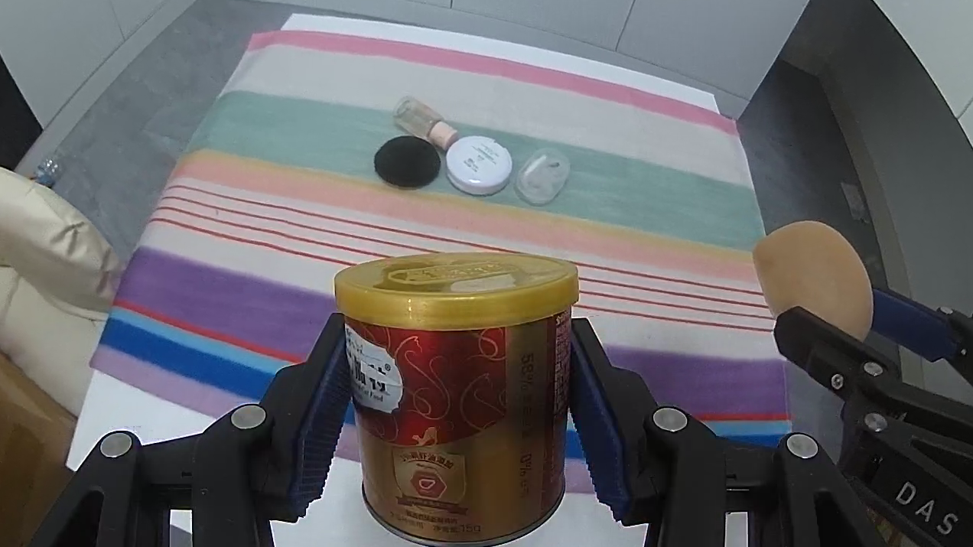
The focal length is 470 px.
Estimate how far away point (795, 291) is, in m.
0.143
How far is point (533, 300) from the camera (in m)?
0.088
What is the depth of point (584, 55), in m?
1.236
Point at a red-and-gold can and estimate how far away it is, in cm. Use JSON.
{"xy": [457, 342], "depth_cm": 8.4}
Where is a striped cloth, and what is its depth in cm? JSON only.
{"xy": [274, 197], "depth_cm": 37.2}
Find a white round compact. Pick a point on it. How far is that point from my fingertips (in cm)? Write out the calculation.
Where the fingertips would meet: pixel (455, 330), depth ≈ 13.1 cm
White round compact: pixel (478, 163), depth ≈ 39.4 cm
Ahead = object depth - fingertip depth = 39.4 - 13.1 = 26.3 cm
Right of the fingertips ≈ 1.9 cm
Down from the fingertips ≈ -7.2 cm
Straight-line distance = √(ahead² + right² + down²) = √(26.3² + 1.9² + (-7.2)²) = 27.3 cm
